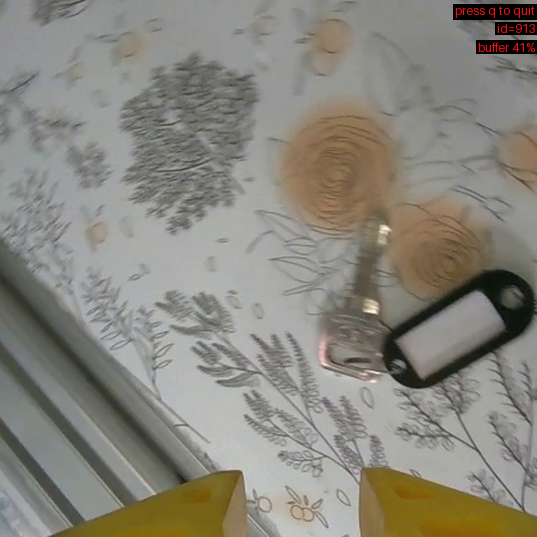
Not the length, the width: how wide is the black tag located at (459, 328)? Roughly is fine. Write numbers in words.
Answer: Two centimetres.
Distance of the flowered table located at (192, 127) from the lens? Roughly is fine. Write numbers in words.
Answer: Eighteen centimetres.
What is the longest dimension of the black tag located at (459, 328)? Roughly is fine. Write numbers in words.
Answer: Five centimetres.
